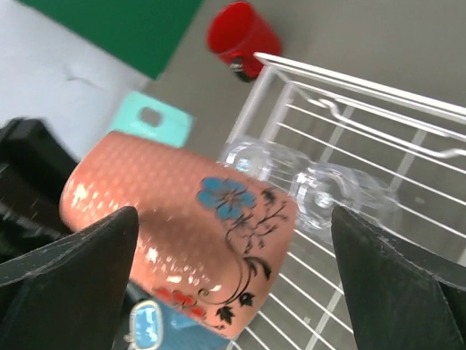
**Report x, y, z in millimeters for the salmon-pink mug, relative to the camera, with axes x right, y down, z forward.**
[-12, 32, 151]

